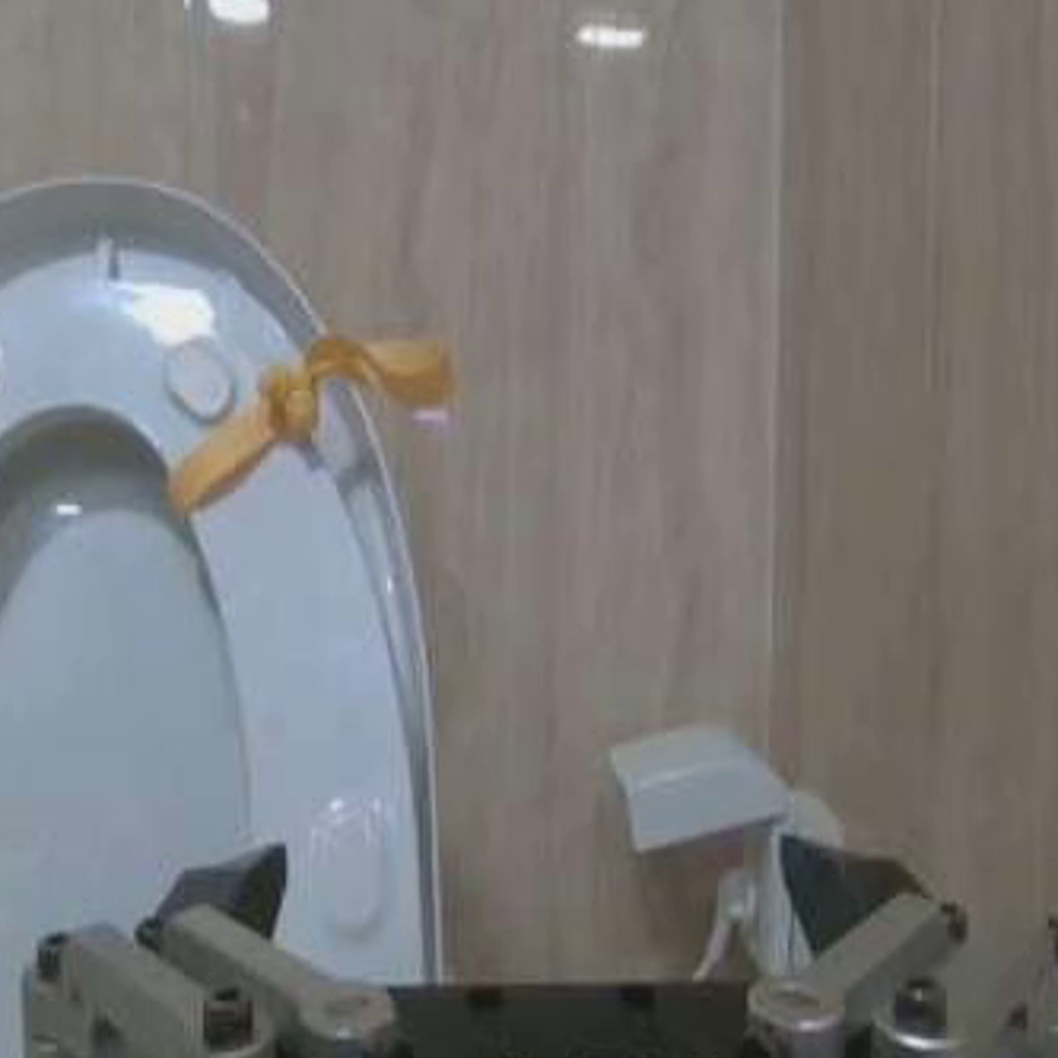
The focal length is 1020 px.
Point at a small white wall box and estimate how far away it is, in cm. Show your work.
Position in the image: (697, 783)
Edges: (626, 798), (765, 765)
Span in pixels = √((765 - 626)² + (798 - 765)²) = 143 px
Real span ≈ 10.2 cm
Distance from the camera = focal length · real span / span in pixels = 1020 · 10.2 / 143 = 72.8 cm
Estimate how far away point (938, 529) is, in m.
0.583
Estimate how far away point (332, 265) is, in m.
0.822
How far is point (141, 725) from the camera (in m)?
0.545
